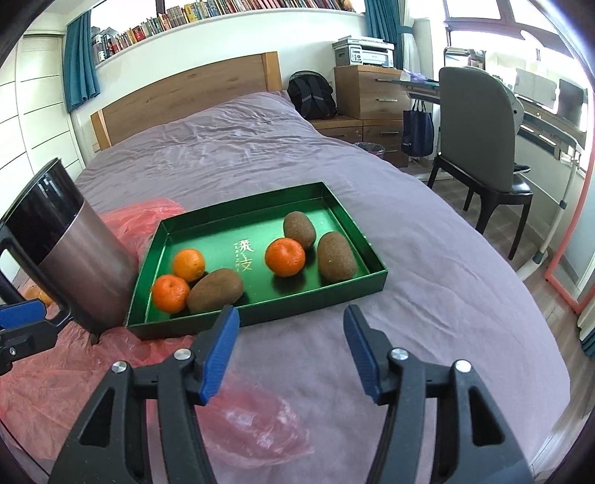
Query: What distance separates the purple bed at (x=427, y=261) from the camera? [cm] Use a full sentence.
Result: In this image, the depth of the purple bed at (x=427, y=261) is roughly 24.6 cm.
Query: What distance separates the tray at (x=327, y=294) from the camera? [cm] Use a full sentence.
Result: In this image, the depth of the tray at (x=327, y=294) is roughly 21.9 cm.
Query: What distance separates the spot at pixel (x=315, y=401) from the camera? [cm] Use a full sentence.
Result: In this image, the depth of the spot at pixel (x=315, y=401) is roughly 15.2 cm.
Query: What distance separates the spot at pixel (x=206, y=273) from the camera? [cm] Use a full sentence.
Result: In this image, the depth of the spot at pixel (x=206, y=273) is roughly 28.8 cm.
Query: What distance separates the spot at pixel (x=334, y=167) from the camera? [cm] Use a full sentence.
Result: In this image, the depth of the spot at pixel (x=334, y=167) is roughly 48.5 cm.
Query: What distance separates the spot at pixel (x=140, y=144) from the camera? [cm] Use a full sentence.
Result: In this image, the depth of the spot at pixel (x=140, y=144) is roughly 107.7 cm.
